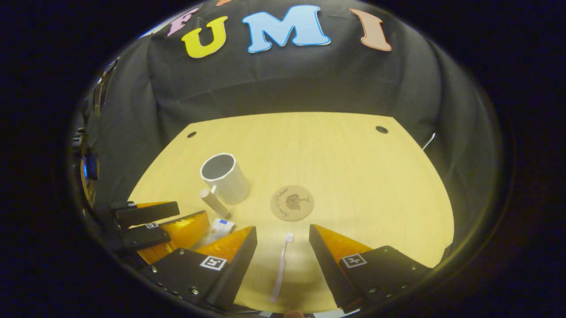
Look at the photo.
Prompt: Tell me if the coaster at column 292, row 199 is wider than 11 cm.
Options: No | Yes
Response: No

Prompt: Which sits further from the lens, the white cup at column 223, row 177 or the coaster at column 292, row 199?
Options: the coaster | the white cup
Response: the coaster

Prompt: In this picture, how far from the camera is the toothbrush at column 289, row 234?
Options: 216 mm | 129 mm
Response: 216 mm

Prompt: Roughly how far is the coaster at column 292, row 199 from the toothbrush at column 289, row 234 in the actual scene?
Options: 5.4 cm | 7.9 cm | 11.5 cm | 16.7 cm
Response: 7.9 cm

